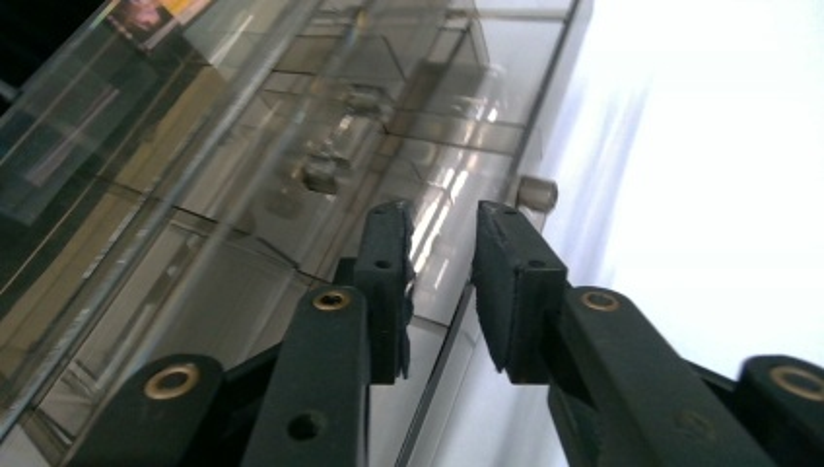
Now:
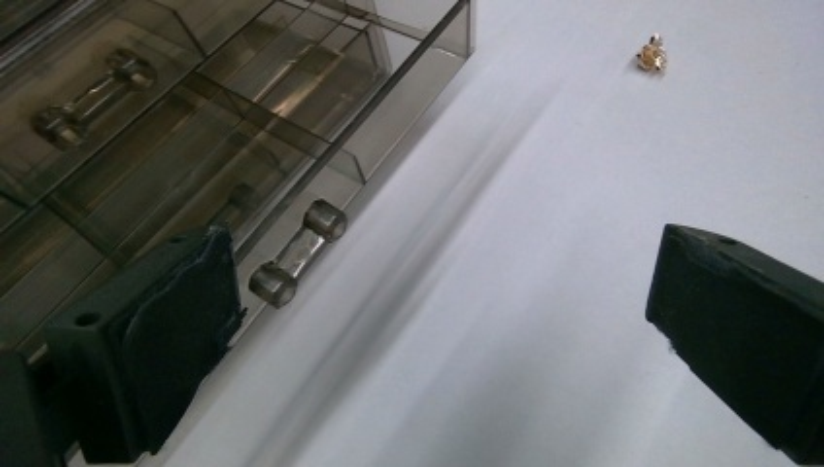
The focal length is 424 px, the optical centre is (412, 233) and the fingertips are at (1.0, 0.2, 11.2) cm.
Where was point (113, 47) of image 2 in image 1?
[349, 87]
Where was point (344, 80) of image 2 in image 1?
[457, 91]
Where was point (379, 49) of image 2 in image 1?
[480, 46]
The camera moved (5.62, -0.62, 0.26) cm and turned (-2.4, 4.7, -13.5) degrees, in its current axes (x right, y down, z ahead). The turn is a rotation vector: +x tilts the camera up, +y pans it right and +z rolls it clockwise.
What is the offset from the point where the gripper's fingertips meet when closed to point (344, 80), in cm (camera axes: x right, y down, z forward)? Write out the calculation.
In image 1: (457, 91)
Lens distortion: small
With the camera's turn undone = (457, 91) rotated by (2.4, -4.7, 13.5) degrees = (457, 83)
Parallax in x = 457 − 344 = 113 px
Pixels from centre = 457 − 412 = 45 px
Depth = (focal length × move right − pixels from centre × move ahead) / parallax = (424 × 5.62 − 45 × 0.26) / 113 = (2382.88 − 11.7) / 113 = 2371.18 / 113 = 21.0 cm
Right of the camera = (x − centre x) × depth / focal length = (344 − 412) × 21.0 / 424 = -3.4 cm
Down from the camera = (y − centre y) × depth / focal length = (80 − 233) × 21.0 / 424 = -7.6 cm
Offset = (right, down, depth) − fingertips = (-3.4, -7.6, 21.0) − (1.0, 0.2, 11.2) = (-4.4, -7.8, 9.8) cm
Would the fingertips close on that exact spot? no
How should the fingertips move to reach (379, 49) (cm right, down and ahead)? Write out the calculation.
In image 1: (480, 46)
Lens distortion: small
With the camera's turn undone = (480, 46) rotated by (2.4, -4.7, 13.5) degrees = (490, 45)
Parallax in x = 490 − 379 = 111 px
Pixels from centre = 490 − 412 = 78 px
Depth = (focal length × move right − pixels from centre × move ahead) / parallax = (424 × 5.62 − 78 × 0.26) / 111 = (2382.88 − 20.28) / 111 = 2362.6 / 111 = 21.3 cm
Right of the camera = (x − centre x) × depth / focal length = (379 − 412) × 21.3 / 424 = -1.7 cm
Down from the camera = (y − centre y) × depth / focal length = (49 − 233) × 21.3 / 424 = -9.2 cm
Offset = (right, down, depth) − fingertips = (-1.7, -9.2, 21.3) − (1.0, 0.2, 11.2) = (-2.7, -9.4, 10.1) cm
Would the fingertips close on that exact spot? no
